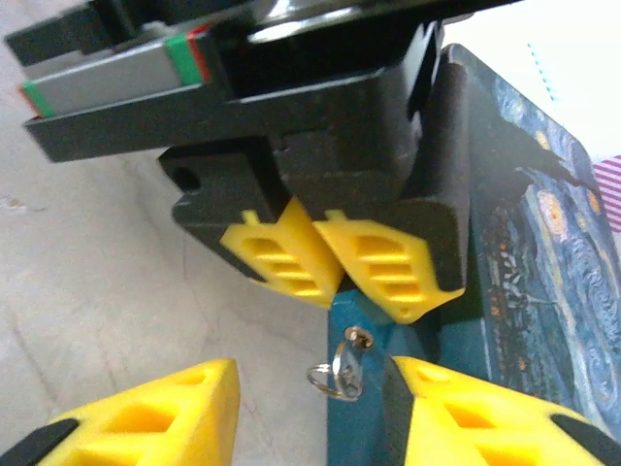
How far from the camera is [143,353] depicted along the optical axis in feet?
0.392

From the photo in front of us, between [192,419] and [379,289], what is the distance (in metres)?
0.047

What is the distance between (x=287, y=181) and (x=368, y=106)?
0.018m

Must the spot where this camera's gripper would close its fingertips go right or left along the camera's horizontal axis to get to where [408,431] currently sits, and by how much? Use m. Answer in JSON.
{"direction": "right", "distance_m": 0.018}

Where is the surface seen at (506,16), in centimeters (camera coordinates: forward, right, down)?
(45.4, 24.2, -26.2)

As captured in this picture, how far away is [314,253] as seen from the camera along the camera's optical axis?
86 millimetres

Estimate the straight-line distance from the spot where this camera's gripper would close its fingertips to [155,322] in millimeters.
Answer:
60

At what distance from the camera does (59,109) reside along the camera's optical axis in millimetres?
63

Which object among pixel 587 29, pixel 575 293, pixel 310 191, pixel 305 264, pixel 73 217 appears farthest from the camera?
pixel 587 29

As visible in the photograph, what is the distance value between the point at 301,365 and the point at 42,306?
0.091 meters

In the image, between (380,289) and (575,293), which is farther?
(575,293)

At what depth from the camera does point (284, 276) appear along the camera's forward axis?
3.77 inches

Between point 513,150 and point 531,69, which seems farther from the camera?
point 531,69

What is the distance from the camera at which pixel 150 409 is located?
7.2cm

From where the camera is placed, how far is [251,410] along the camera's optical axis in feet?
0.443

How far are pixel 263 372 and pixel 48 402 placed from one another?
0.220ft

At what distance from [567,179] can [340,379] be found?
15.1cm

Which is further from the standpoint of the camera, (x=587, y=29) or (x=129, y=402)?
(x=587, y=29)

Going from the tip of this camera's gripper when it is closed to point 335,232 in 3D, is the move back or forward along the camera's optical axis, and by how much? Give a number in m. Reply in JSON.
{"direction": "back", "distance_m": 0.025}

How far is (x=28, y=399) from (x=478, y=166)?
151 mm

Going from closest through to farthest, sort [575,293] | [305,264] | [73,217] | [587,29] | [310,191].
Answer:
[310,191], [305,264], [73,217], [575,293], [587,29]

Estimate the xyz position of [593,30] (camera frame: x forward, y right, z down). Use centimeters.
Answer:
(43.3, 32.9, -23.3)

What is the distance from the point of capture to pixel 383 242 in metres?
0.071

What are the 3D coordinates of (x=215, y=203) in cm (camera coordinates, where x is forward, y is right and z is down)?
(7.2, -1.7, -0.6)

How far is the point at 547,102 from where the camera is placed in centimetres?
45.3

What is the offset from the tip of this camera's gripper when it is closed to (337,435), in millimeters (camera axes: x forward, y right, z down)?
(48, 10, 40)

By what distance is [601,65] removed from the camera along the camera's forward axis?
0.434 m
